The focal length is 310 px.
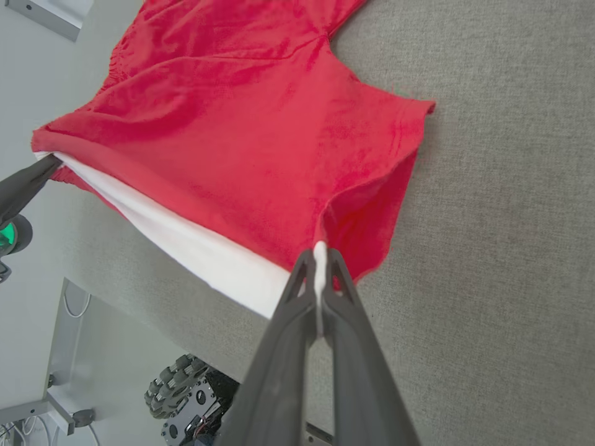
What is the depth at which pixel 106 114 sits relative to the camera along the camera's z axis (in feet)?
0.868

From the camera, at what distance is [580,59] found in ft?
0.422

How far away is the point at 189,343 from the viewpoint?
27.6 centimetres

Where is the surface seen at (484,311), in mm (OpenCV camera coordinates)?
(95, 46, 145)

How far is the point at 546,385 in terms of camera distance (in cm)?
12.9

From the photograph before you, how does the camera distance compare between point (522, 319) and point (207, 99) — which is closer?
point (522, 319)

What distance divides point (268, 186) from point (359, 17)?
0.426 ft

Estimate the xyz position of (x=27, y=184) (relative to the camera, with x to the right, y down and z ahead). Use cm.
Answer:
(-21.8, -3.1, 26.2)

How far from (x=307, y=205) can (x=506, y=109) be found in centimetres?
12.4

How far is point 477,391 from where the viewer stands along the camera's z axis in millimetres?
145

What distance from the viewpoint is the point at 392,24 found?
183 millimetres

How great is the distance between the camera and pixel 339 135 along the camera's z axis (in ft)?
0.623

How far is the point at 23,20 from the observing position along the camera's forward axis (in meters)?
0.785

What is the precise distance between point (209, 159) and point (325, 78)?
4.06 inches

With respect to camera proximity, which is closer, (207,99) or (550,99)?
(550,99)

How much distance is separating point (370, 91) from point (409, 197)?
70mm

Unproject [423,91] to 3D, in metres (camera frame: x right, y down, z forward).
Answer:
(0.073, -0.076, 0.168)

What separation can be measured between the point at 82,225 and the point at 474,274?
0.423 meters

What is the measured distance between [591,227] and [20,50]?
3.778 feet

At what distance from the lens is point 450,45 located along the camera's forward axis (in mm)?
162

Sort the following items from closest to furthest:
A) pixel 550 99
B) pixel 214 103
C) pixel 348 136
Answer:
pixel 550 99, pixel 348 136, pixel 214 103

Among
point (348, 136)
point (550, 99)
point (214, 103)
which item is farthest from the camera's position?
point (214, 103)

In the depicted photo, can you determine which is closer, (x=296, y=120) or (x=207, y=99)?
(x=296, y=120)
